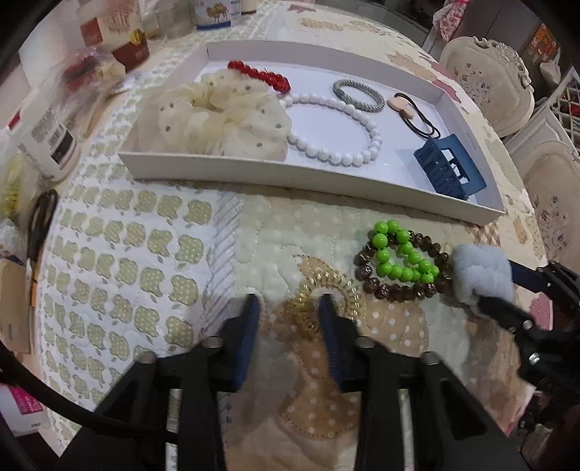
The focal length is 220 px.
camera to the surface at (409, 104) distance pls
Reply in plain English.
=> Looks like 8.5 inches.
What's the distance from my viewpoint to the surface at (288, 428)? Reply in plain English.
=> Approximately 4.0 inches.
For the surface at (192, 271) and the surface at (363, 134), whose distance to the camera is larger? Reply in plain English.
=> That would be the surface at (363, 134).
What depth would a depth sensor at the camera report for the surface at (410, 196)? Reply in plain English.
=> 5.4 inches or so.
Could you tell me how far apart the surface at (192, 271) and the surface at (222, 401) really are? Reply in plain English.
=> roughly 3.2 inches
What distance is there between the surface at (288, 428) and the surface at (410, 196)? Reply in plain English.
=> It comes to 6.8 inches.
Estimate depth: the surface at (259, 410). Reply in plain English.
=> Approximately 4.1 inches.
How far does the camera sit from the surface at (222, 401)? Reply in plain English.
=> Roughly 4.1 inches.
